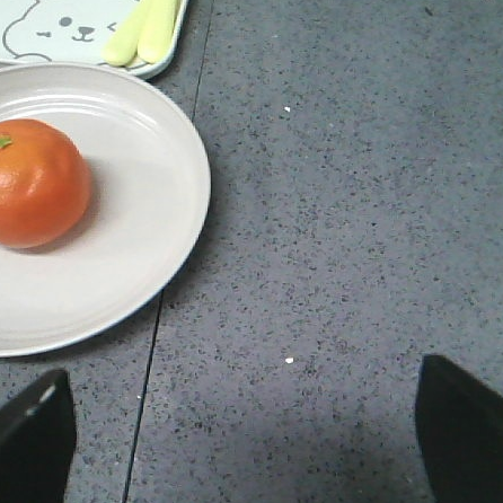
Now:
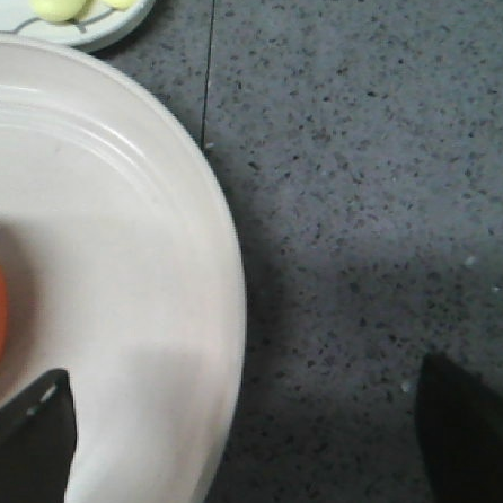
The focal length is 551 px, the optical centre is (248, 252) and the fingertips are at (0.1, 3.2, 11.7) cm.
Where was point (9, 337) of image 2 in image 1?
[88, 206]
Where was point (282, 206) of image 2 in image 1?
[230, 165]
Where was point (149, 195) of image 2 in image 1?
[163, 150]
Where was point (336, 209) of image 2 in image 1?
[258, 168]
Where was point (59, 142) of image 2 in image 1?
[116, 123]
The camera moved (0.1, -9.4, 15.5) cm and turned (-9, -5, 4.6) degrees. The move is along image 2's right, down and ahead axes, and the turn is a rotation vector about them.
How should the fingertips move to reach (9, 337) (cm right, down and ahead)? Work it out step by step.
In image 1: (88, 206)
Lens distortion: small
Corrected for the turn = (88, 206) rotated by (9, 5, -4.6) degrees = (129, 130)
Parallax in y = 130 - 337 = -207 px
Pixels from centre = 130 - 252 = -122 px
Depth = (focal length × move down - pixels from centre × move ahead) / parallax = (551 × (-9.4) - (-122) × 15.5) / (-207) = (-5179.4 - (-1891)) / (-207) = -3288.4 / (-207) = 15.9 cm
Right of the camera = (x - centre x) × depth / focal length = (9 - 248) × 15.9 / 551 = -6.9 cm
Down from the camera = (y - centre y) × depth / focal length = (337 - 252) × 15.9 / 551 = 2.5 cm
Offset = (right, down, depth) - fingertips = (-6.9, 2.5, 15.9) - (0.1, 3.2, 11.7) = (-7.0, -0.7, 4.2) cm
Between the fingers? no
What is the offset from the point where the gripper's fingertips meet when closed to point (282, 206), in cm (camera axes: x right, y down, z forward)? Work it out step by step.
In image 1: (230, 165)
Lens distortion: small
Corrected for the turn = (230, 165) rotated by (9, 5, -4.6) degrees = (268, 73)
Parallax in y = 73 - 206 = -133 px
Pixels from centre = 73 - 252 = -179 px
Depth = (focal length × move down - pixels from centre × move ahead) / parallax = (551 × (-9.4) - (-179) × 15.5) / (-133) = (-5179.4 - (-2774.5)) / (-133) = -2404.9 / (-133) = 18.1 cm
Right of the camera = (x - centre x) × depth / focal length = (282 - 248) × 18.1 / 551 = 1.1 cm
Down from the camera = (y - centre y) × depth / focal length = (206 - 252) × 18.1 / 551 = -1.5 cm
Offset = (right, down, depth) - fingertips = (1.1, -1.5, 18.1) - (0.1, 3.2, 11.7) = (1.0, -4.7, 6.4) cm
Between the fingers? no
